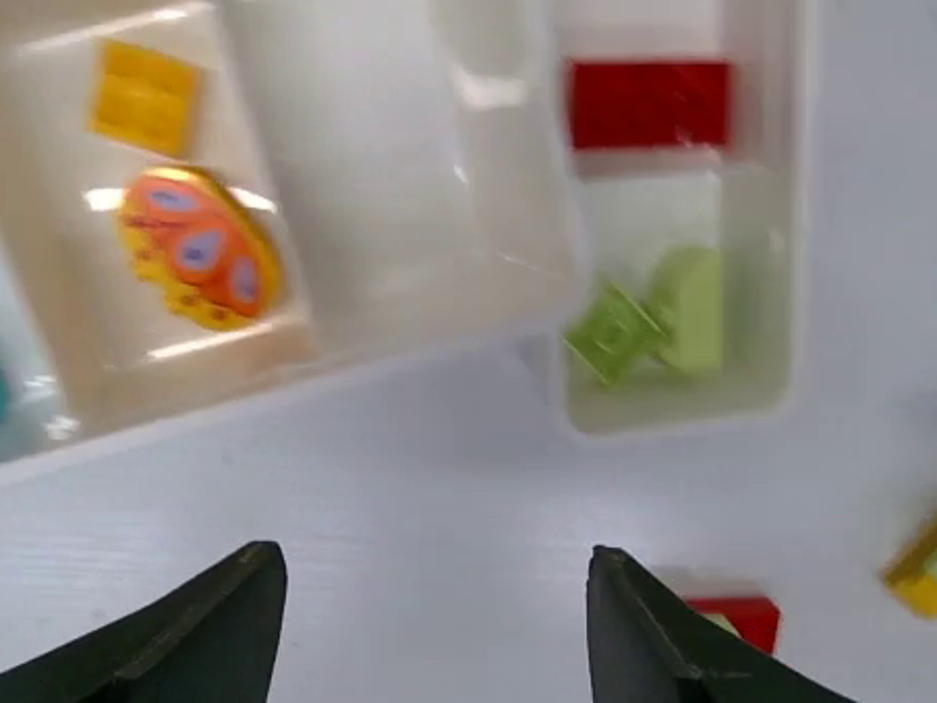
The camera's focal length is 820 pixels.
**Question:** If the gripper wants to steer clear of the yellow brick at pixel (146,96), which way should it move laterally?
**Answer:** right

**Question:** Versus the yellow brick at pixel (146,96), is the wide container at pixel (351,216) further right or further left in the image?
**Answer:** right

**Question:** Which way, up or down in the image, would the yellow brick at pixel (146,96) have to slide to end up at the wide container at pixel (351,216)?
**Answer:** down

